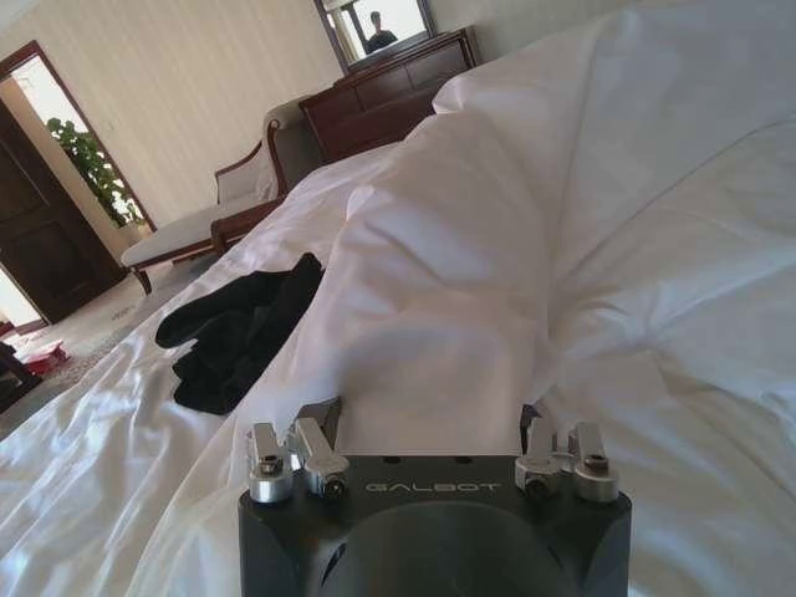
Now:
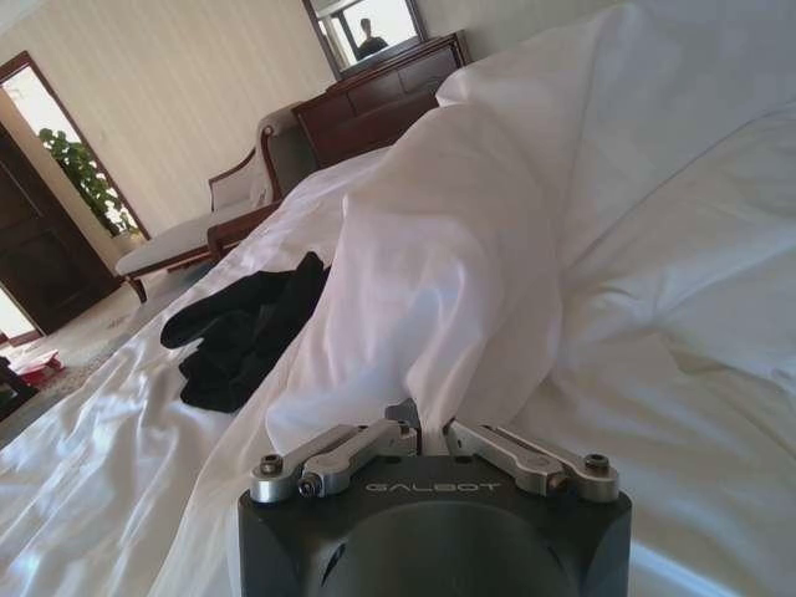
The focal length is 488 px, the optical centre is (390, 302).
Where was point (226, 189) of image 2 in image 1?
[232, 182]
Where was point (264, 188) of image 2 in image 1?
[269, 182]
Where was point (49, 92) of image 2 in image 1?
[57, 82]
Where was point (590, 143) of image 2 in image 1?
[587, 152]
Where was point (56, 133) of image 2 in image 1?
[64, 123]
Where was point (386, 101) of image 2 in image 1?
[393, 96]
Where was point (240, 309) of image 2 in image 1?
[235, 309]
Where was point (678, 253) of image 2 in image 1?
[672, 269]
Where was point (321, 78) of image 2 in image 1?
[329, 72]
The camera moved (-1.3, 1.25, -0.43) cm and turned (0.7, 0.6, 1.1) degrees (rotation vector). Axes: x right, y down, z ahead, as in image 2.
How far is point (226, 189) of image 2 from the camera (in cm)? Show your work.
Match in image 1: (232, 182)
Lens distortion: small
With the camera's turn undone = (232, 182) rotated by (-0.7, -0.6, -1.1) degrees = (225, 191)
Parallax in y = 191 - 189 = 2 px, too small to triangulate
Depth ≈ 400.0 cm
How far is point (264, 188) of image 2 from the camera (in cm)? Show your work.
Match in image 1: (269, 182)
Lens distortion: small
With the camera's turn undone = (269, 182) rotated by (-0.7, -0.6, -1.1) degrees = (262, 190)
Parallax in x = 262 - 264 = -2 px, too small to triangulate
Depth ≈ 338.1 cm
